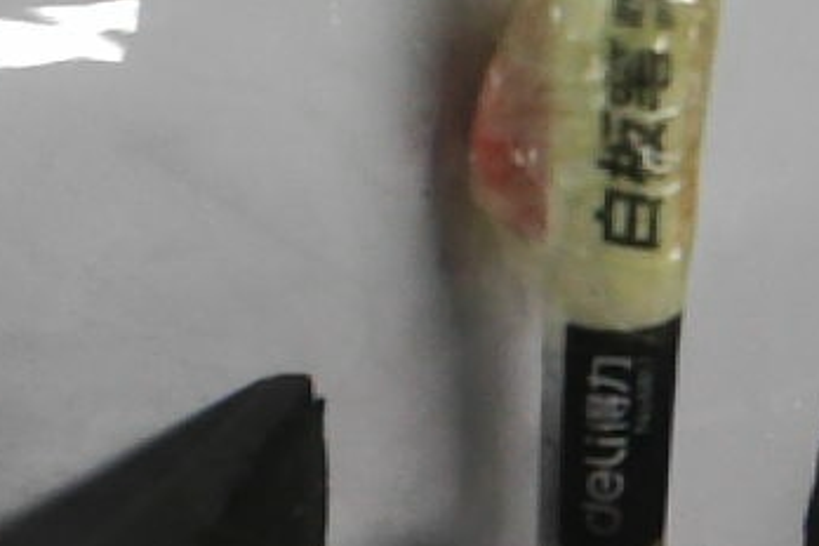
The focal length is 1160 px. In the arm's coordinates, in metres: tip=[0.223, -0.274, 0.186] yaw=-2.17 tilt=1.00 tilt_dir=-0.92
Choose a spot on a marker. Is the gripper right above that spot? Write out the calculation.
Marker: at (631, 10)
Spot straight below the gripper: (565, 468)
Error right in the picture ≈ -0.013 m (measured in the arm's xy plane; from this camera angle, the point appears right of the landing spot)
Error up in the picture ≈ 0.029 m
Picture right, in the arm's axes = (cos(yaw), sin(yaw)) = (cos(-2.17), sin(-2.17)) = (-0.564, -0.826)
Picture up, in the arm's axes = (-sin(yaw), cos(yaw)) = (0.826, -0.564)
Move = error right * picture right + error up * picture up = -0.013 * (-0.564, -0.826) + 0.029 * (0.826, -0.564) = (0.031, -0.006) m
Goal = tip + move = (0.223, -0.274) + (0.031, -0.006) = (0.254, -0.280) m
Distance to move = sqrt(0.031^2 + (-0.006)^2) = 0.032 m
Lined up (within 0.02 m)? 0.032 >= 0.02, so no
